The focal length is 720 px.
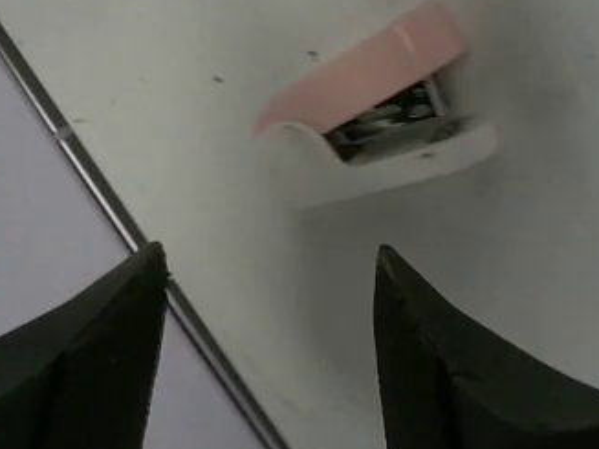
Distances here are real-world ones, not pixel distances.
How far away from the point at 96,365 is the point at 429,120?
0.384ft

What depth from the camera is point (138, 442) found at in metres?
0.124

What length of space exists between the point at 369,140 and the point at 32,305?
0.631 feet

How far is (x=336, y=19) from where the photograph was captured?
20.1cm

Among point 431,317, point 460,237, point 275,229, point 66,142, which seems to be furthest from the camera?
point 66,142

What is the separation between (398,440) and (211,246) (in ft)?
0.516

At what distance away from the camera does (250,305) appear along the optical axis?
26.5 centimetres

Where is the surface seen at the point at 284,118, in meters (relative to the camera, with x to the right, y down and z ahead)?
(-0.004, -0.029, 0.194)

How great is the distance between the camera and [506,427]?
0.058 metres

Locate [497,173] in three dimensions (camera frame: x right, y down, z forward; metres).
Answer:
(0.056, -0.015, 0.202)

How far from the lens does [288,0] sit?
0.205 metres

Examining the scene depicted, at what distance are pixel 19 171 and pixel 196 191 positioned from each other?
0.082 metres

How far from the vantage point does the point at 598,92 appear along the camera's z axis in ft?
0.591

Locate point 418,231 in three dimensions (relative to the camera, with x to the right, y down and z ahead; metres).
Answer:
(0.036, 0.002, 0.220)

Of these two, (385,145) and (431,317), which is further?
(385,145)

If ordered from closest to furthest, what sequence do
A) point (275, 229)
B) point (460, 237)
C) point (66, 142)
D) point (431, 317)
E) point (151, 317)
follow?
point (431, 317) → point (151, 317) → point (460, 237) → point (275, 229) → point (66, 142)

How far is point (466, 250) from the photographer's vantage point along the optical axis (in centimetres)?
21.7

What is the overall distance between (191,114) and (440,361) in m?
0.168

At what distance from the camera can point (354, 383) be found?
260 millimetres

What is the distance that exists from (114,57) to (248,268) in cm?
8.6

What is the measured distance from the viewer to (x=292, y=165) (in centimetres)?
19.8

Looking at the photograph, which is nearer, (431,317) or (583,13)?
(431,317)
